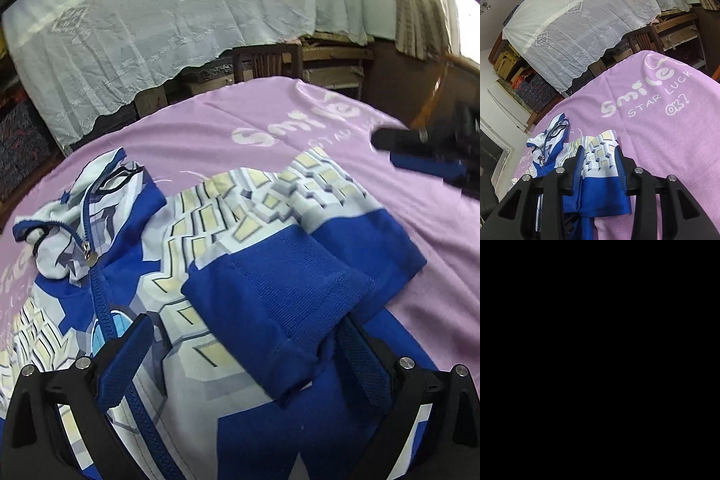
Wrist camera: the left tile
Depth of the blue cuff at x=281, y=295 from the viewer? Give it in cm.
roughly 11.6cm
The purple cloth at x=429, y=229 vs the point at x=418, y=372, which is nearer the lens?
the point at x=418, y=372
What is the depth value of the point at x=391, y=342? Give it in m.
roughly 0.097m
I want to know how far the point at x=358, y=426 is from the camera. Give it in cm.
roughly 7.7cm
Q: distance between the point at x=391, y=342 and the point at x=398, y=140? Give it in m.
roughly 0.114m
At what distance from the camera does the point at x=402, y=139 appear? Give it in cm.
roughly 9.2cm
